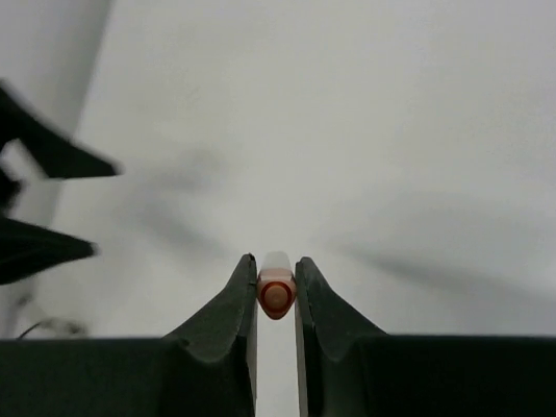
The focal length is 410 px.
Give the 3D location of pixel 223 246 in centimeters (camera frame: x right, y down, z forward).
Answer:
(-6.7, 4.6, 50.4)

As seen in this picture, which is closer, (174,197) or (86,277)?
(174,197)

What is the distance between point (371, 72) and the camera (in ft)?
1.359

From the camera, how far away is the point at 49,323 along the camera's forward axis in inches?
29.09

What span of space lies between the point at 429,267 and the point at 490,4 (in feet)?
0.774

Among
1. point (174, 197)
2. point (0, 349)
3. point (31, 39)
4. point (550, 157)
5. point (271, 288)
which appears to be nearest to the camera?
point (0, 349)

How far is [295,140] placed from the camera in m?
0.461

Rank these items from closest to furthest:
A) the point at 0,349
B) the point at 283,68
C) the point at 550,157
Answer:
1. the point at 0,349
2. the point at 550,157
3. the point at 283,68

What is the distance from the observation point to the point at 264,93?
50.1 centimetres

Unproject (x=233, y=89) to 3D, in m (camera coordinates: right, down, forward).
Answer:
(-0.058, -0.157, 0.538)

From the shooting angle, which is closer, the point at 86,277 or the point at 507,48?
the point at 507,48

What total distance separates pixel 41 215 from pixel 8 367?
0.925 metres

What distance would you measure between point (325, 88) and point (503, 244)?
24.1cm

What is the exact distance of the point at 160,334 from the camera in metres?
0.549

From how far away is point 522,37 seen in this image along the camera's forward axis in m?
0.331

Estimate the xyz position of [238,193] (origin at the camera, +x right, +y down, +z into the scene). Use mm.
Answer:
(-48, -18, 501)

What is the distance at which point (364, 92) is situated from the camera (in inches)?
16.34

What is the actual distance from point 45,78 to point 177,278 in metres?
0.591

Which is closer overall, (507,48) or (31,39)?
(507,48)

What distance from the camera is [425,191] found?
36.2 cm

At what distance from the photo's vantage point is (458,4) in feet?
1.207

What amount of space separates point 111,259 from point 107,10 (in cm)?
49.9

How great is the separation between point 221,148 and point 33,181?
535mm
